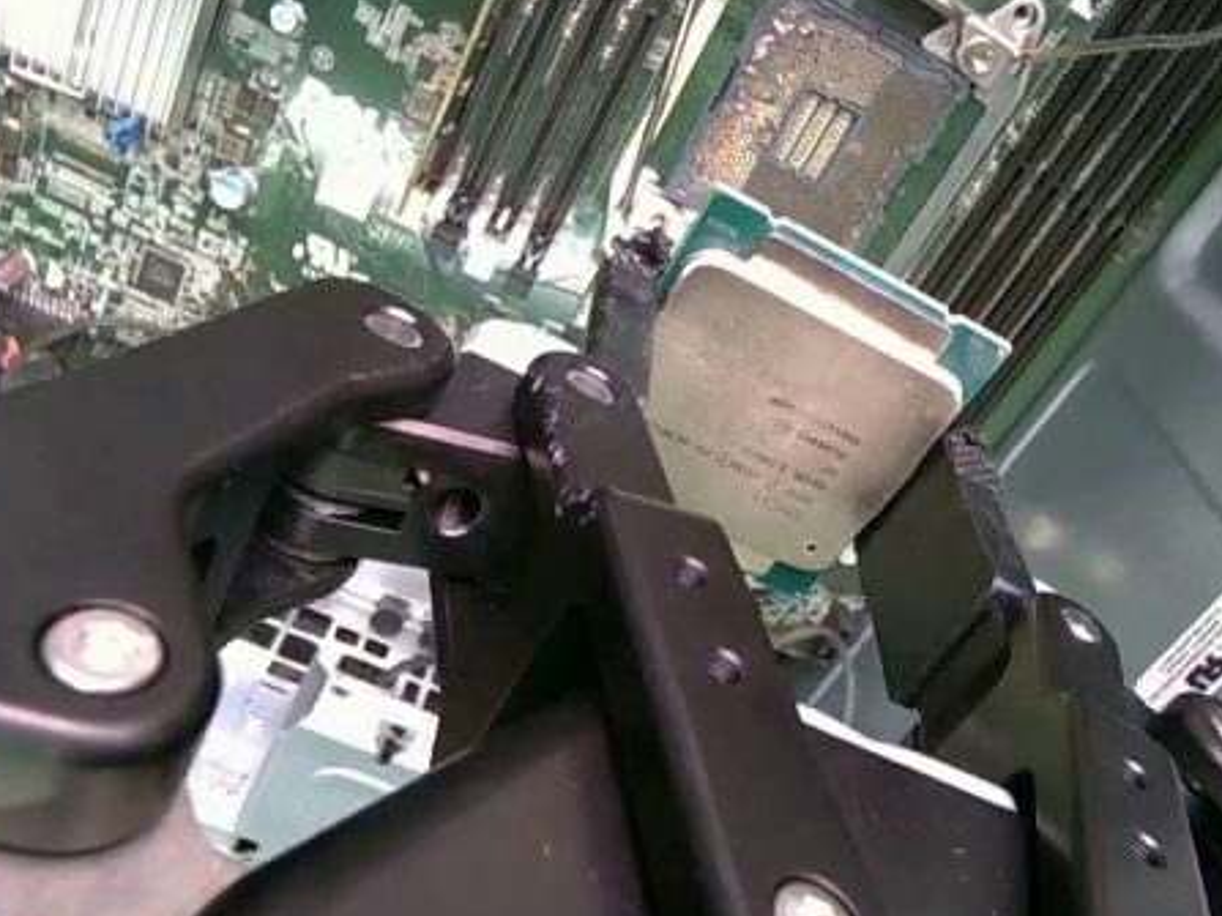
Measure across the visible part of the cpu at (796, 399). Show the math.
Real size ≈ 4.3 cm
Opposite edges: (654, 317), (914, 468)
Size in the image = √((914 − 654)² + (468 − 317)²) = 301 px
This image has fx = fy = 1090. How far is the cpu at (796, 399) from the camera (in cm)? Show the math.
Distance from the camera = focal length × real size / size in the image = 1090 × 4.3 / 301 = 15.6 cm
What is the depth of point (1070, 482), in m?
0.27
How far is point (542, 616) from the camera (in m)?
0.10
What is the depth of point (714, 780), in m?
0.07
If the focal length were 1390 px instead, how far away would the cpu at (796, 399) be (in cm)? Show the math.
Distance from the camera = focal length × real size / size in the image = 1390 × 4.3 / 301 = 19.9 cm
